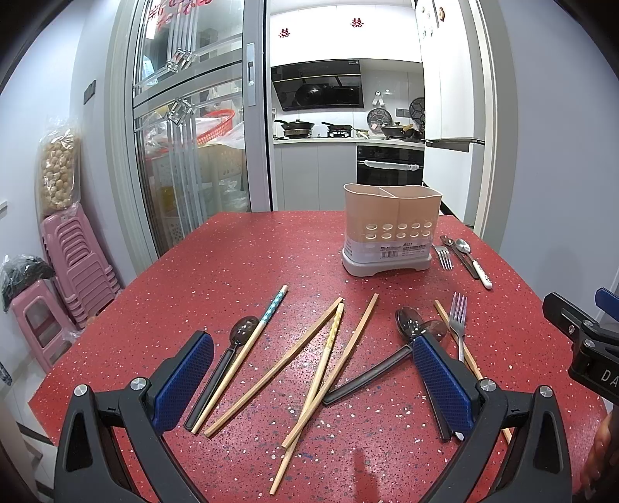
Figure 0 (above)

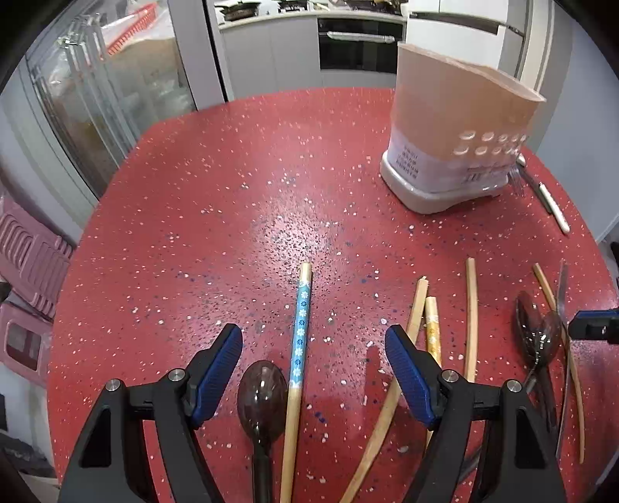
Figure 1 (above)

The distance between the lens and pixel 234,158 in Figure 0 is 80 centimetres.
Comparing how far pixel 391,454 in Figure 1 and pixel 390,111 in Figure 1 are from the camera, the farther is pixel 390,111 in Figure 1.
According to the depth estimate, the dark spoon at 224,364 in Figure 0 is 22 centimetres from the camera.
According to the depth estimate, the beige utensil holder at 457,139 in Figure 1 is 13 centimetres from the camera.
